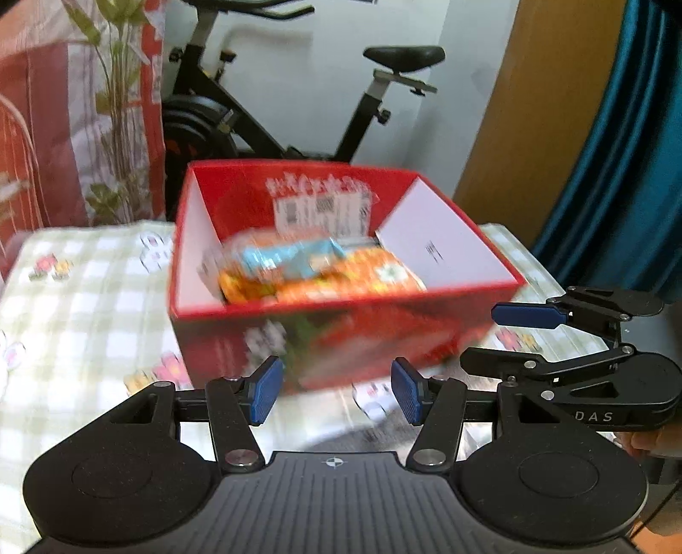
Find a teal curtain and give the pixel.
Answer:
(631, 149)

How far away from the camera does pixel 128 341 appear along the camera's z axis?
0.280m

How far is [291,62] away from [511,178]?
880 mm

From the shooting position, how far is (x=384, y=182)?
40.9 cm

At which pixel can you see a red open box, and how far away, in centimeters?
[435, 303], 23.7 centimeters

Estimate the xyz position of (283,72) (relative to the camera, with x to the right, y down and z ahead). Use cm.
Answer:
(-19.9, -81.2, 99.5)

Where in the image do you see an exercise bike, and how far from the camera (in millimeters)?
(238,116), 875 millimeters

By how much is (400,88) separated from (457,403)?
129.7 cm

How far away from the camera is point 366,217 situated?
43.7cm

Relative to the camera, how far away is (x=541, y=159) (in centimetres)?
64.7

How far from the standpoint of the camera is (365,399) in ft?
0.969

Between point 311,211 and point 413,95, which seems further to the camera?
point 413,95

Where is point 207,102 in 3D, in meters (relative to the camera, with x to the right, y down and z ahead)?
(-0.402, -0.577, 0.818)

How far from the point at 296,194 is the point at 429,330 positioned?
0.232 metres

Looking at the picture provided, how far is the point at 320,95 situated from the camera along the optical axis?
1071 millimetres

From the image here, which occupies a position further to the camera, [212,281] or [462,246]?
[462,246]

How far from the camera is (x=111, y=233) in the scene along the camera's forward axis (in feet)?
1.300

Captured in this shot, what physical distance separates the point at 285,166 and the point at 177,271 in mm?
211

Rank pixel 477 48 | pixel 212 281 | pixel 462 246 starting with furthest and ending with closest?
1. pixel 477 48
2. pixel 462 246
3. pixel 212 281

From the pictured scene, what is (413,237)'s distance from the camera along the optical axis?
0.404 metres
